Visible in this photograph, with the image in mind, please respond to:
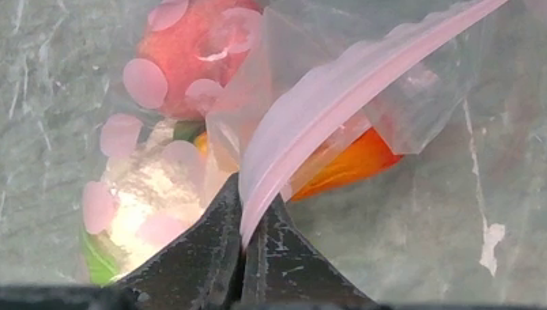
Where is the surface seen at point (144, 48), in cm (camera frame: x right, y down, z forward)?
(-6.2, -5.2, 28.1)

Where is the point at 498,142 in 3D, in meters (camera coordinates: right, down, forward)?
(0.141, -0.008, 0.366)

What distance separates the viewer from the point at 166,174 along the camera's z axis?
10.43 inches

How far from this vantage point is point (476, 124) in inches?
14.41

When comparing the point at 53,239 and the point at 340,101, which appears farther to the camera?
the point at 53,239

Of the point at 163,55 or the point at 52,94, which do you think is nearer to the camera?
the point at 163,55

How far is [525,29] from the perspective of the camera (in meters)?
0.36

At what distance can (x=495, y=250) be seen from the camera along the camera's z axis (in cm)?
37.1

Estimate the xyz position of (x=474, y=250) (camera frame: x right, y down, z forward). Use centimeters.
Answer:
(12.6, 6.0, 37.2)

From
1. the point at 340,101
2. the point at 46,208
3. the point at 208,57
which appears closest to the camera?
the point at 340,101

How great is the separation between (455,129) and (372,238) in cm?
8.6

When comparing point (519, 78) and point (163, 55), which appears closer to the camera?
point (163, 55)

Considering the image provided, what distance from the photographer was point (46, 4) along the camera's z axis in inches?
14.82

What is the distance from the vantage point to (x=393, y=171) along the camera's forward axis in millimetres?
371

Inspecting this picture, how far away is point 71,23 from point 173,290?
33.5 centimetres

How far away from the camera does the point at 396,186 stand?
37.2cm

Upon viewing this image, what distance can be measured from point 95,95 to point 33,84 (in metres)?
0.04

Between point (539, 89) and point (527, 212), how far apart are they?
0.255 feet

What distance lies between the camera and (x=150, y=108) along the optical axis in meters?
0.27

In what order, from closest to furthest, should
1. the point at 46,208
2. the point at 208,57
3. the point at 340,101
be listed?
the point at 340,101, the point at 208,57, the point at 46,208

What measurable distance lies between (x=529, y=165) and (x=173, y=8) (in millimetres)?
239

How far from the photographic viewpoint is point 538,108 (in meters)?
0.36

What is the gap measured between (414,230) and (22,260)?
0.835ft
